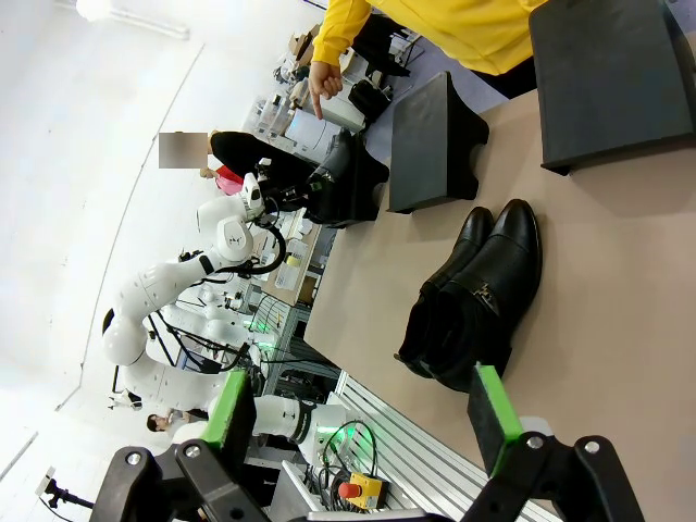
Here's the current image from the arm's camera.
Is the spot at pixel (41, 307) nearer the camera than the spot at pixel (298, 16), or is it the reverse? the spot at pixel (41, 307)
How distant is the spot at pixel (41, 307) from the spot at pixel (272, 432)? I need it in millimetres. ~4673 mm
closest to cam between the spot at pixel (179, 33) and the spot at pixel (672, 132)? the spot at pixel (672, 132)
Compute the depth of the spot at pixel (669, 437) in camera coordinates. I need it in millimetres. ~243 mm
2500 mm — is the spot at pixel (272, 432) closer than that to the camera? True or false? true
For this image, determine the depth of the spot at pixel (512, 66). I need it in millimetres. ~744 mm
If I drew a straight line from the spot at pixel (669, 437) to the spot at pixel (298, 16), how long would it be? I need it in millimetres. ~5986 mm
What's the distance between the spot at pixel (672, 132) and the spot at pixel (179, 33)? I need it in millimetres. ~5507 mm
